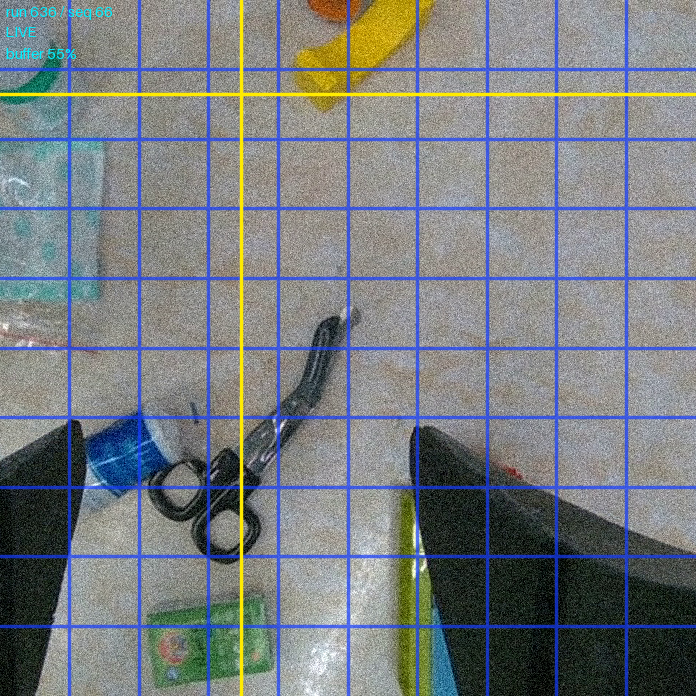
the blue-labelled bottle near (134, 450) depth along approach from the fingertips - 0.076 metres
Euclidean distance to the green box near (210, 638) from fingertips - 0.196 metres
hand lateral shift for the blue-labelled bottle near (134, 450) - Left by 0.057 metres
